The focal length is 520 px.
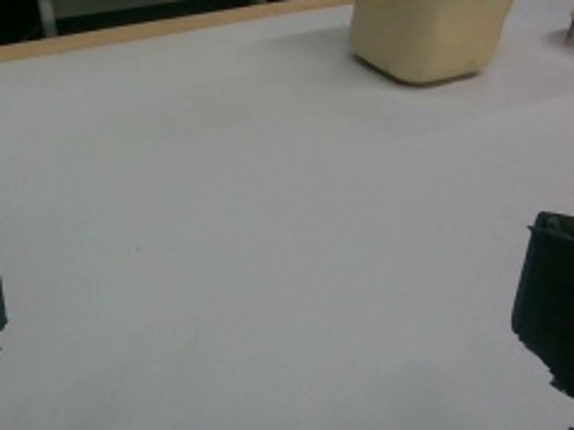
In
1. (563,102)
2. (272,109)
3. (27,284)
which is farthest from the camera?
(563,102)

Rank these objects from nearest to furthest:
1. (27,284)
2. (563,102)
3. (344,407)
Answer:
(344,407) < (27,284) < (563,102)

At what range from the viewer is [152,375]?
174 millimetres

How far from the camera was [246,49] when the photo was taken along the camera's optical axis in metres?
0.41

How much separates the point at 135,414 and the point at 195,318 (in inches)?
1.72

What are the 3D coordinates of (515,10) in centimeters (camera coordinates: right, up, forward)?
(21.1, 19.2, 52.2)

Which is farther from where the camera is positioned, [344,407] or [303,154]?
[303,154]

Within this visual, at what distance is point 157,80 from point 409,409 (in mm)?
274

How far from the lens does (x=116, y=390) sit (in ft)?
0.55

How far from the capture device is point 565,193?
0.28 m

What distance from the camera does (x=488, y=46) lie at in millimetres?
376

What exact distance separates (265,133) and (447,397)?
180mm

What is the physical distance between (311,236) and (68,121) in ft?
0.57

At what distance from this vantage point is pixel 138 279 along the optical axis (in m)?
0.21

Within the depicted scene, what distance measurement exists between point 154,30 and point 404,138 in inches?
11.83

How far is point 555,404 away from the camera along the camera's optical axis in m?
0.18

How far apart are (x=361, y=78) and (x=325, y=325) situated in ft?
0.76

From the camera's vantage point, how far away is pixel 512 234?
253 mm

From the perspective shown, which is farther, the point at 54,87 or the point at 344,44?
the point at 344,44

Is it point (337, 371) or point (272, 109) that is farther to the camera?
point (272, 109)

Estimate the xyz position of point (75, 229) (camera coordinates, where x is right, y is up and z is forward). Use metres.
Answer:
(-0.097, -0.007, 0.228)

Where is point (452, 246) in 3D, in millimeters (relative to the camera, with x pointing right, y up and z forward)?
(71, -14, 243)

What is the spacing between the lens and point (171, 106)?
1.080ft
